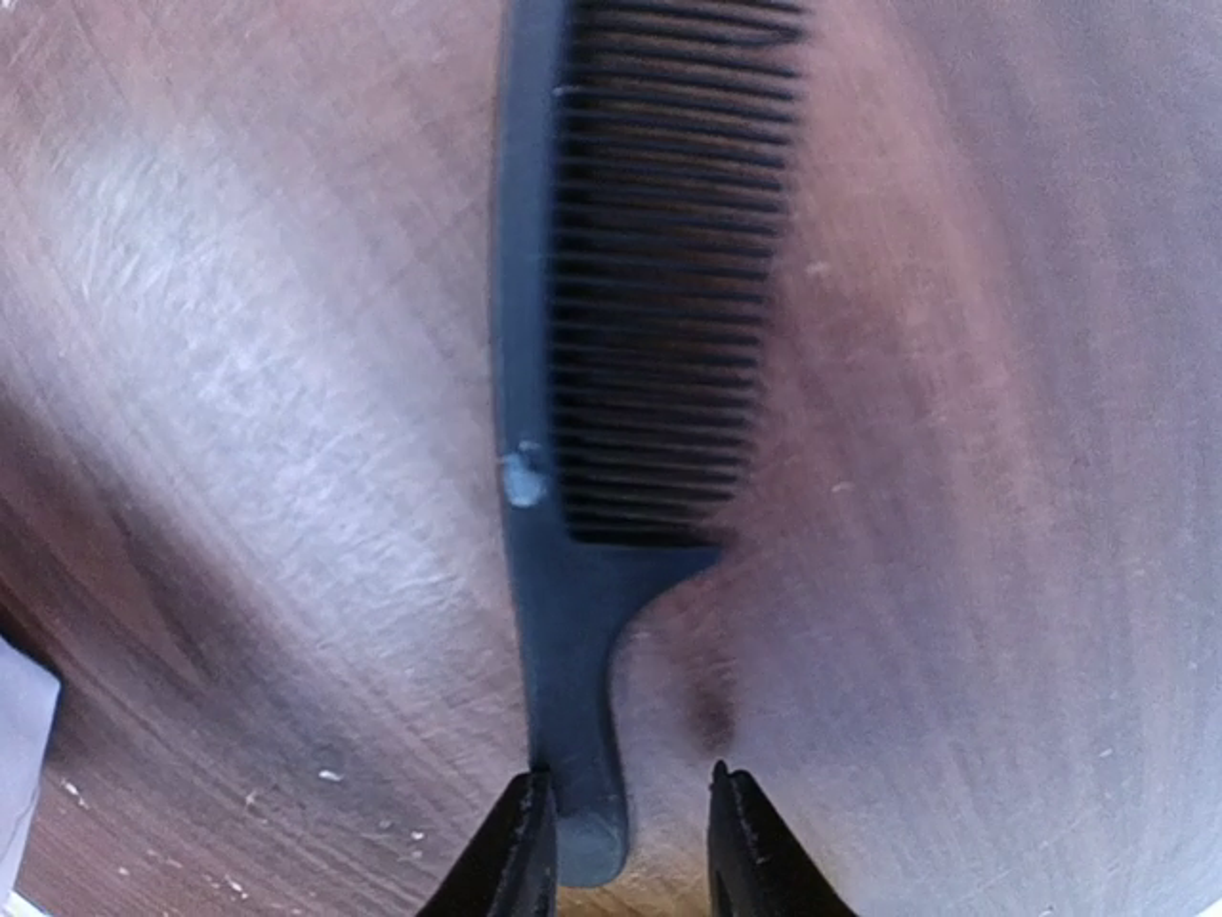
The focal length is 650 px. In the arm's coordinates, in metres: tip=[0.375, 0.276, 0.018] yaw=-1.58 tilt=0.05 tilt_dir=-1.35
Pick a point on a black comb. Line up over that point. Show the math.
Black comb: pixel (646, 113)
Going straight down, the gripper lands at: (629, 779)
Error right in the picture ≈ 0.003 m
Error up in the picture ≈ 0.094 m
Picture right, in the arm's axes = (cos(yaw), sin(yaw)) = (cos(-1.58), sin(-1.58)) = (-0.009, -1.000)
Picture up, in the arm's axes = (-sin(yaw), cos(yaw)) = (1.000, -0.009)
Move = error right × picture right + error up × picture up = 0.003 × (-0.009, -1.000) + 0.094 × (1.000, -0.009) = (0.094, -0.004) m
Target = tip + move = (0.375, 0.276) + (0.094, -0.004) = (0.469, 0.272) m
Distance to move = √(0.094² + (-0.004)²) = 0.094 m
Lined up before the move (within 0.02 m)? 0.094 ≥ 0.02, so no
